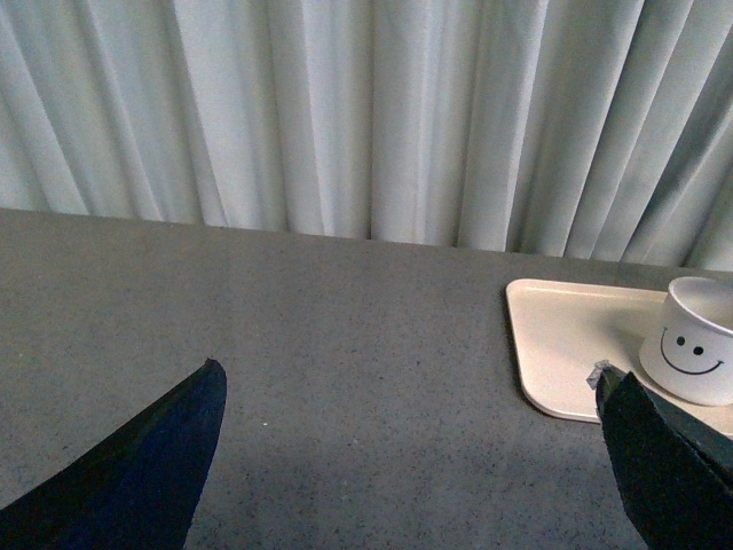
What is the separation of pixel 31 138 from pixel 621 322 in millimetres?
849

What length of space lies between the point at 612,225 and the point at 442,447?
1.469 feet

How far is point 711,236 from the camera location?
641 millimetres

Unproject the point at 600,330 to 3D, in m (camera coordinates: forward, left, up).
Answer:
(0.519, -0.268, -0.056)

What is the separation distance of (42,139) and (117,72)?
18.2cm

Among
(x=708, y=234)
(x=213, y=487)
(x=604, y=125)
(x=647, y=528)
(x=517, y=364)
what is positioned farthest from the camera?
(x=708, y=234)

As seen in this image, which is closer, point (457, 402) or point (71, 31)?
point (457, 402)

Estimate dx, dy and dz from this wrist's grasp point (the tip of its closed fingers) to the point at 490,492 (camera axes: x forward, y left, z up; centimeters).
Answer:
(24.2, -8.5, -13.8)

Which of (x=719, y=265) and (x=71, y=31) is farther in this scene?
(x=719, y=265)

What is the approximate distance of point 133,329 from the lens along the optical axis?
0.51 meters

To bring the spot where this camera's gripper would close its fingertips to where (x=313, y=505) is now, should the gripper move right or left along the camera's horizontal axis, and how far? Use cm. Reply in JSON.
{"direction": "left", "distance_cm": 4.7}

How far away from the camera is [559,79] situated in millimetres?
559

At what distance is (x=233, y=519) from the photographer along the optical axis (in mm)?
321

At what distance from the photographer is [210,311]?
540 millimetres

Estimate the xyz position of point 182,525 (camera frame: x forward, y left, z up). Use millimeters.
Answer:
(83, 34, -45)

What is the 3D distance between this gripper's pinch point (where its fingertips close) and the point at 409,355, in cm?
38.2

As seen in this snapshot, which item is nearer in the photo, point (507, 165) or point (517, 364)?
point (517, 364)

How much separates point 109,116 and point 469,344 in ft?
1.93

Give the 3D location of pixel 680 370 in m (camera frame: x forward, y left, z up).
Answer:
(0.408, -0.283, -0.080)

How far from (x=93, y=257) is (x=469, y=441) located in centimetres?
57.4

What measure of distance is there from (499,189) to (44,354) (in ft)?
1.90

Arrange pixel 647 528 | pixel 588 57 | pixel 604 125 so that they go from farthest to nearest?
pixel 604 125, pixel 588 57, pixel 647 528

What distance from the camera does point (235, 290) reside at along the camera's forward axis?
583 mm

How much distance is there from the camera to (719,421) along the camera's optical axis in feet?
1.31

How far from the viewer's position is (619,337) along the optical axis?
50.9cm

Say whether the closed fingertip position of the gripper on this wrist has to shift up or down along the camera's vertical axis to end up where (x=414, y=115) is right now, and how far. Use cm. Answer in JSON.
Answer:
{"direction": "up", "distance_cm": 23.4}

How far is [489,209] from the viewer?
650mm
